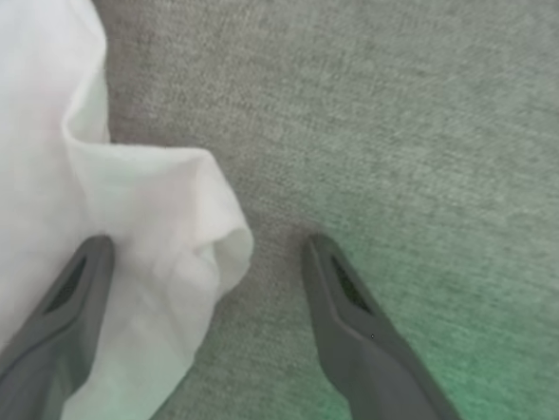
Relative to the camera, the surface at 508,54 sits at a depth of 4.4 inches.
Looking through the camera, the surface at 436,267 is about 4.3 inches away.
The vector from the surface at 527,370 to the surface at 411,251 has a length of 1.3 inches.
The surface at 270,126 lies at roughly 4.3 inches from the camera.
Seen from the camera, the surface at 527,370 lies at a depth of 4.4 inches.
